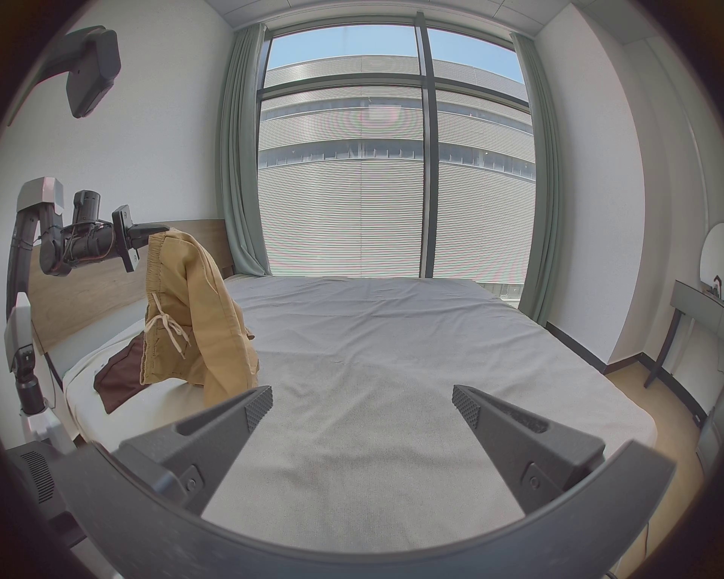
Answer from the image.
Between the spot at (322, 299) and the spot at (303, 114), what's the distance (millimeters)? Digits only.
1529
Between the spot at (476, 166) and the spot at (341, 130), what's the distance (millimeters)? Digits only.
1086
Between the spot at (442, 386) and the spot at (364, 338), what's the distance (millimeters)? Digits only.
302
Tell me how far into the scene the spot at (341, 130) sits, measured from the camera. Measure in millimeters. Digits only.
1272
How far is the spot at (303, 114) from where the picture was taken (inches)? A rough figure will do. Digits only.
48
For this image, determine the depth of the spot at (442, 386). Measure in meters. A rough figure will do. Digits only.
0.42
